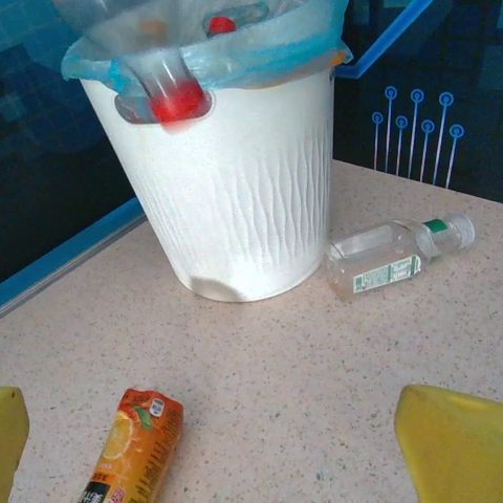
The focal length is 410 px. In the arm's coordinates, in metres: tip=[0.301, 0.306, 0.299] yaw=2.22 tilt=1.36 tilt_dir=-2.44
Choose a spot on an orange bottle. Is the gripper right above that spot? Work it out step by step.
Orange bottle: at (133, 463)
Spot straight below the gripper: below the picture
Error right in the picture ≈ -0.114 m
Error up in the picture ≈ 0.101 m
Picture right, in the arm's axes = (cos(yaw), sin(yaw)) = (cos(2.22), sin(2.22)) = (-0.605, 0.797)
Picture up, in the arm's axes = (-sin(yaw), cos(yaw)) = (-0.797, -0.605)
Move = error right × picture right + error up × picture up = -0.114 × (-0.605, 0.797) + 0.101 × (-0.797, -0.605) = (-0.012, -0.152) m
Goal = tip + move = (0.301, 0.306) + (-0.012, -0.152) = (0.289, 0.154) m
Distance to move = √((-0.012)² + (-0.152)²) = 0.152 m
Lined up (within 0.02 m)? 0.152 ≥ 0.02, so no
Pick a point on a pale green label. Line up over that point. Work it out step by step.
Pale green label: at (396, 271)
Spot straight below the gripper: below the picture
Error right in the picture ≈ 0.153 m
Error up in the picture ≈ 0.287 m
Picture right, in the arm's axes = (cos(yaw), sin(yaw)) = (cos(2.22), sin(2.22)) = (-0.605, 0.797)
Picture up, in the arm's axes = (-sin(yaw), cos(yaw)) = (-0.797, -0.605)
Move = error right × picture right + error up × picture up = 0.153 × (-0.605, 0.797) + 0.287 × (-0.797, -0.605) = (-0.321, -0.052) m
Goal = tip + move = (0.301, 0.306) + (-0.321, -0.052) = (-0.020, 0.254) m
Distance to move = √((-0.321)² + (-0.052)²) = 0.325 m
Lined up to begin with (within 0.02 m)? 0.325 ≥ 0.02, so no
